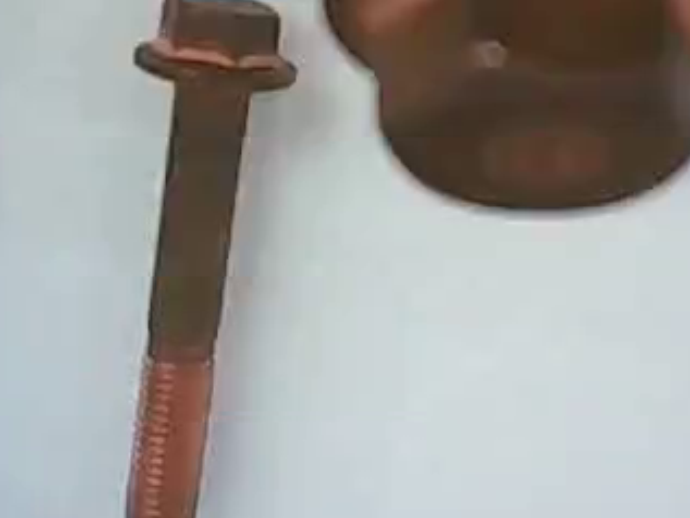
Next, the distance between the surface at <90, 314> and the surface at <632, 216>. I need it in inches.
about 6.0 inches
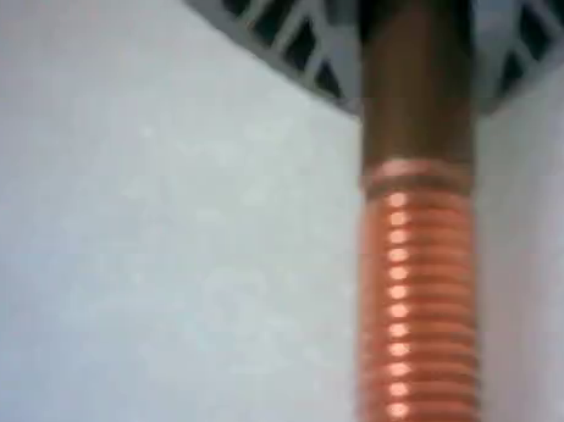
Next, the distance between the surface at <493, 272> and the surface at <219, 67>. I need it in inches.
about 4.2 inches
